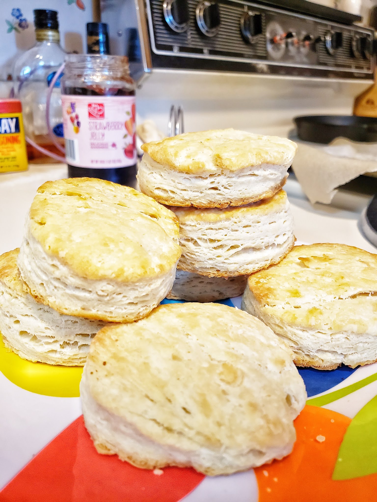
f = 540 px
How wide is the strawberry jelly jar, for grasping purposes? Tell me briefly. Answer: 8.2cm, roughly.
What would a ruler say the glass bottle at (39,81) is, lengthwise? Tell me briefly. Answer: I'd put the glass bottle at (39,81) at 20.7cm.
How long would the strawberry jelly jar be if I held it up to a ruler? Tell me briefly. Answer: close to 14.3cm
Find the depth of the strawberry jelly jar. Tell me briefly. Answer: The camera is 59.5cm from the strawberry jelly jar.
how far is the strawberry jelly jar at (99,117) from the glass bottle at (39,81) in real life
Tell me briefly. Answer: That's roughly 19.8cm.
